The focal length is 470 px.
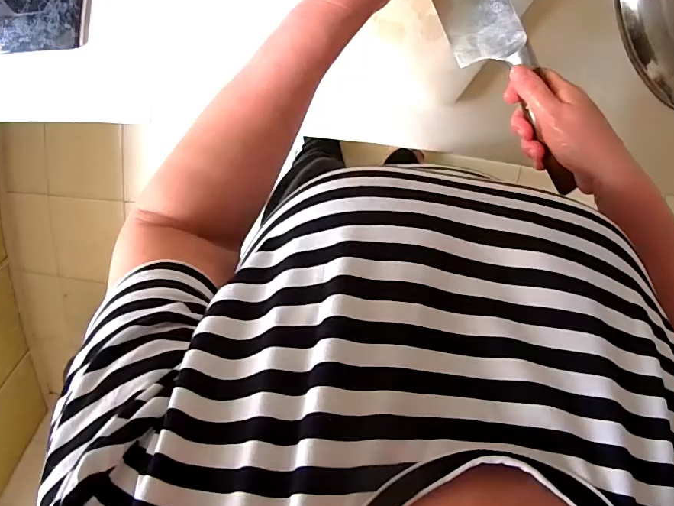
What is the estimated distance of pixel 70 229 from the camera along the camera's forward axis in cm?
137.2

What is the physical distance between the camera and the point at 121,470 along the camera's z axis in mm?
159

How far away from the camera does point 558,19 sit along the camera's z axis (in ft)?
1.530

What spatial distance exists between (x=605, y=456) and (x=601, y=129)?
25.7cm

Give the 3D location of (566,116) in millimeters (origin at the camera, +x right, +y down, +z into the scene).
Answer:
(175, -106, 319)

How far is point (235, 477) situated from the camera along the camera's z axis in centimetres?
15.2

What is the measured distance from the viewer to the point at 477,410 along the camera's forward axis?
178 millimetres

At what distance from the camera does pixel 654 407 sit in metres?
0.159

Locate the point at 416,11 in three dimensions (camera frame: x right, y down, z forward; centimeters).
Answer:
(8.2, -26.5, 46.1)

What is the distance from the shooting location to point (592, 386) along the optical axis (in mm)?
171

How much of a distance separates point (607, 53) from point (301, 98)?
42.1cm

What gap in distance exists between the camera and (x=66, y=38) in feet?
1.513

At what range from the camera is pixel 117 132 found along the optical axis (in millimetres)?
1248

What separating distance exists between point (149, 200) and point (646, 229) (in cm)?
36.9

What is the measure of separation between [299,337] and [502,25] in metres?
0.317

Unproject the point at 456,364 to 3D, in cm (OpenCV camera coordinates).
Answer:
(4.9, 4.6, 18.5)
